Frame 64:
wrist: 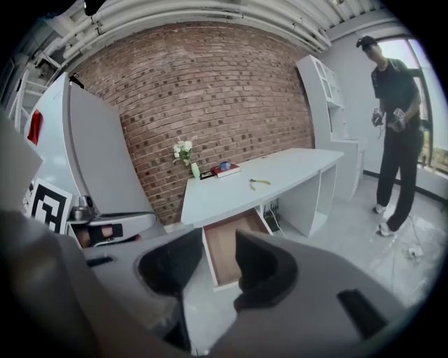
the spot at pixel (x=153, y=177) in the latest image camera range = 80.9 cm
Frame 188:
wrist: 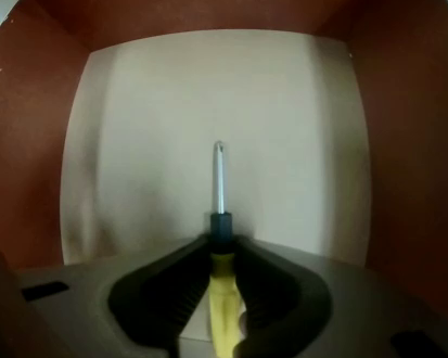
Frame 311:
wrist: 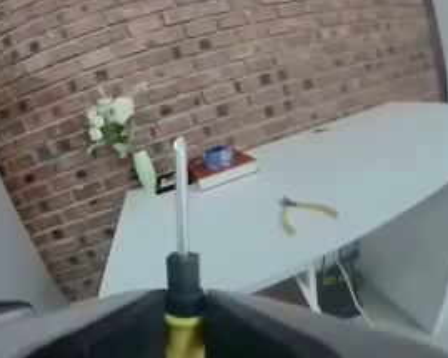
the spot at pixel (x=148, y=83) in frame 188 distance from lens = 12.0 cm
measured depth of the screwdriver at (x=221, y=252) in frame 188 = 11.1 cm
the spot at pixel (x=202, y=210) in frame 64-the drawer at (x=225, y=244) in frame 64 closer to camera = the spot at pixel (x=202, y=210) in frame 64
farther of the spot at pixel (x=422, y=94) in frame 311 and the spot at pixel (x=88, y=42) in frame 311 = the spot at pixel (x=422, y=94) in frame 311
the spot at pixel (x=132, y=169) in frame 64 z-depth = 66.5 cm
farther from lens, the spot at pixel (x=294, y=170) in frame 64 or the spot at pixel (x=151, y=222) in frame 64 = the spot at pixel (x=294, y=170) in frame 64
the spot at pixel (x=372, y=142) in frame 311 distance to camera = 64.7 cm
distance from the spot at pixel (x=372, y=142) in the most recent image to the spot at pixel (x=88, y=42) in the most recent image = 89.7 cm
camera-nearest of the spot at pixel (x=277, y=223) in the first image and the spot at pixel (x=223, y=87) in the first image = the spot at pixel (x=223, y=87) in the first image
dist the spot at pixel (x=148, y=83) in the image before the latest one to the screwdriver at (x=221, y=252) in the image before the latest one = 14.6 cm
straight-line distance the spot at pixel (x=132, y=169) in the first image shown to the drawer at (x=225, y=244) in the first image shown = 83.0 cm
